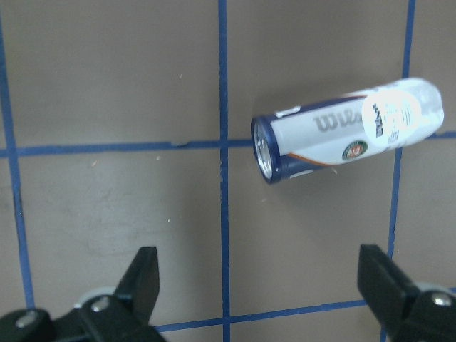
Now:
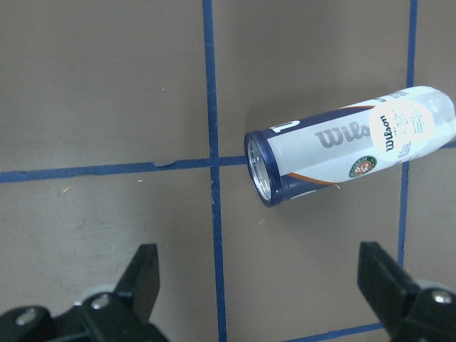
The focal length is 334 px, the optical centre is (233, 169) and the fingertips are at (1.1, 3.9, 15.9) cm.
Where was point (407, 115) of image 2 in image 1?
[396, 105]
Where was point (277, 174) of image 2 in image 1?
[277, 154]
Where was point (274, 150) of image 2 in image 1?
[276, 132]
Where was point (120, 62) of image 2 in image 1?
[144, 51]
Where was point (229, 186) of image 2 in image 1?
[236, 166]
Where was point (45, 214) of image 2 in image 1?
[76, 184]
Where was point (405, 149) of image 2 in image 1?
[394, 136]
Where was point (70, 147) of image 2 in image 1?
[99, 125]
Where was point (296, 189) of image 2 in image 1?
[294, 168]
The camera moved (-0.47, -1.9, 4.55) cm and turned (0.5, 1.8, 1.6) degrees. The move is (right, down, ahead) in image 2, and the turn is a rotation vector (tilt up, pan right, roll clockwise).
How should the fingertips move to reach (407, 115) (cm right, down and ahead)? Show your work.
Same point in image 1: (396, 105)
Lens distortion: small
Without the rotation = (396, 105) rotated by (-0.5, -1.8, -1.6) degrees = (381, 105)
Shift in x = 381 − 407 = -26 px
Pixels from centre = 381 − 233 = 148 px
Depth = (focal length × move right − pixels from centre × move ahead) ÷ shift = (334 × (-0.47) − 148 × 4.55) ÷ (-26) = (-156.98 − 673.4) ÷ (-26) = -830.38 ÷ (-26) = 31.9 cm
Right of the camera = (x − centre x) × depth ÷ focal length = (407 − 233) × 31.9 ÷ 334 = 16.6 cm
Down from the camera = (y − centre y) × depth ÷ focal length = (115 − 169) × 31.9 ÷ 334 = -5.2 cm
From the fingertips = (right, down, depth) − fingertips = (16.6, -5.2, 31.9) − (1.1, 3.9, 15.9) = (15.5, -9.1, 16.0) cm
Is that point where the fingertips would close? no
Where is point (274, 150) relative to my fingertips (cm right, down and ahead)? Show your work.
Same point in image 1: (276, 132)
Lens distortion: small
Without the rotation = (276, 132) rotated by (-0.5, -1.8, -1.6) degrees = (264, 134)
Shift in y = 134 − 150 = -16 px
Pixels from centre = 134 − 169 = -35 px
Depth = (focal length × move down − pixels from centre × move ahead) ÷ shift = (334 × (-1.9) − (-35) × 4.55) ÷ (-16) = (-634.6 − (-159.25)) ÷ (-16) = -475.35 ÷ (-16) = 29.7 cm
Right of the camera = (x − centre x) × depth ÷ focal length = (274 − 233) × 29.7 ÷ 334 = 3.6 cm
Down from the camera = (y − centre y) × depth ÷ focal length = (150 − 169) × 29.7 ÷ 334 = -1.7 cm
From the fingertips = (right, down, depth) − fingertips = (3.6, -1.7, 29.7) − (1.1, 3.9, 15.9) = (2.5, -5.6, 13.8) cm
Is that point where the fingertips would close? no
